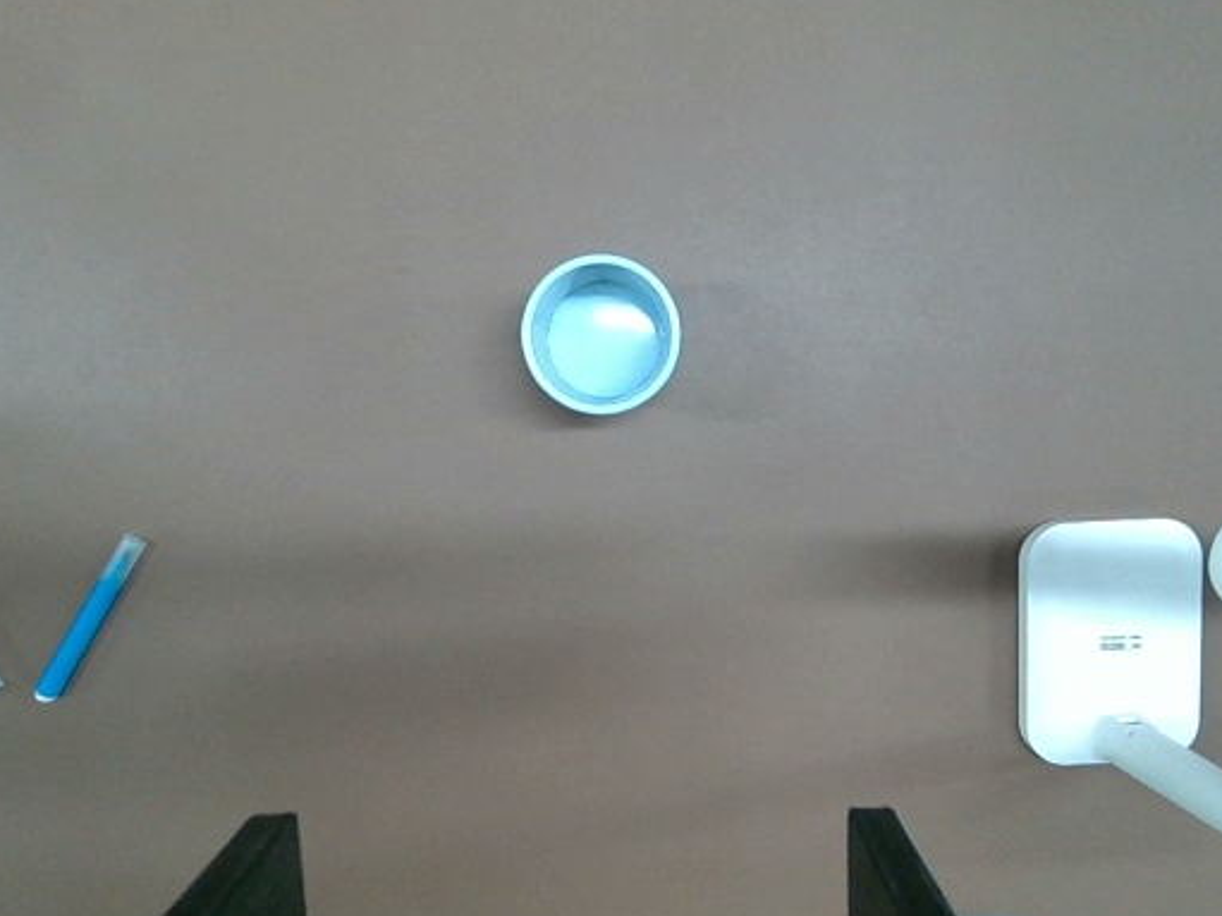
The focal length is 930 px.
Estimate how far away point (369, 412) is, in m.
0.63
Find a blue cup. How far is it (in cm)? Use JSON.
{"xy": [601, 319], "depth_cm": 61.1}
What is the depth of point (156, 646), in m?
0.65
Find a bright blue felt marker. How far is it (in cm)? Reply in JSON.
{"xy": [82, 634], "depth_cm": 63.5}
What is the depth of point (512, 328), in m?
0.62
